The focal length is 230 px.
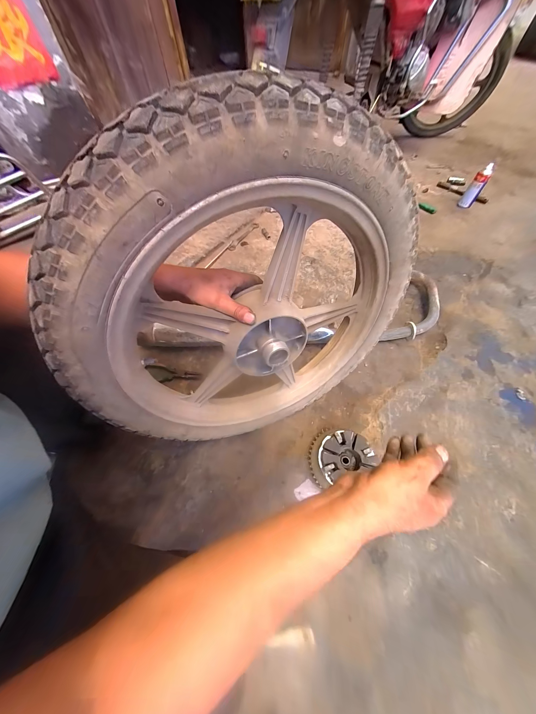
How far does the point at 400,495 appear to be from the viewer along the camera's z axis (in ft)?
0.708

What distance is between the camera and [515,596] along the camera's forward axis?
1.559ft

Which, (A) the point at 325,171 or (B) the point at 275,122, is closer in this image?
(B) the point at 275,122

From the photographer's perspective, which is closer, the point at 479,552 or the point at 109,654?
the point at 109,654

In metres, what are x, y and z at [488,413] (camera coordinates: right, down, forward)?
(0.651, 0.167, 0.668)

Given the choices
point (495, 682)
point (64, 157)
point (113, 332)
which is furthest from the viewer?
point (64, 157)

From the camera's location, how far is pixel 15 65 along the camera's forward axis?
90.9cm

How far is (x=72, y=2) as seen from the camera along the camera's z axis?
1092 millimetres

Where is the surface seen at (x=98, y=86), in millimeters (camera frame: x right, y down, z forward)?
(-917, -1463, 1224)

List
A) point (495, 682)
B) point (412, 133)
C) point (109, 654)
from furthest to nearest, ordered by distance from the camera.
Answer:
point (412, 133) > point (495, 682) > point (109, 654)

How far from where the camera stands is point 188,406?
0.470m

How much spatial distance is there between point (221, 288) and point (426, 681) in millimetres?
788

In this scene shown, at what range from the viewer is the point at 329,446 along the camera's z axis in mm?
551

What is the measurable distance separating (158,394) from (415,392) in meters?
0.710

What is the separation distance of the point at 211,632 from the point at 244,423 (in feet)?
1.250

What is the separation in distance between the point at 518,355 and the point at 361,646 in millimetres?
936

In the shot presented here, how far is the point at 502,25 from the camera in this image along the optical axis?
1313 millimetres

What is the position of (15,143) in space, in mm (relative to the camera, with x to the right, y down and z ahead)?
(-1161, -983, 1039)

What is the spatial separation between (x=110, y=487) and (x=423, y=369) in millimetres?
959

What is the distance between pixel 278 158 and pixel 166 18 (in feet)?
7.116

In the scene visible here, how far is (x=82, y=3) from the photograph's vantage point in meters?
1.116

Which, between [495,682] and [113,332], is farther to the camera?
[495,682]

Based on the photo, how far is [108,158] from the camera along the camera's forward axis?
7.00 inches
